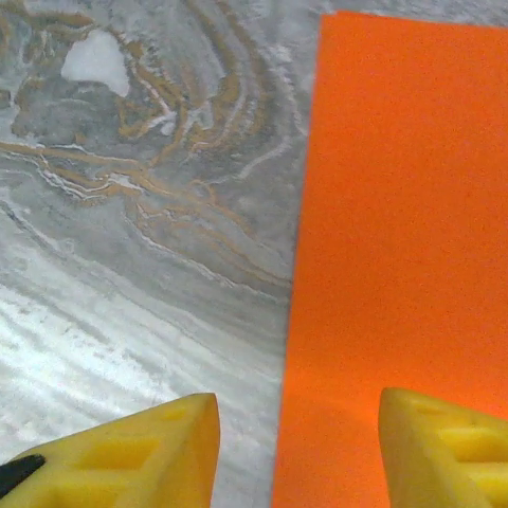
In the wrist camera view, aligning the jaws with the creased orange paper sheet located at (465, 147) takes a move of 54 millimetres right and 47 millimetres up.
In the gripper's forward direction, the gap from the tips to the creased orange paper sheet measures 65 millimetres.
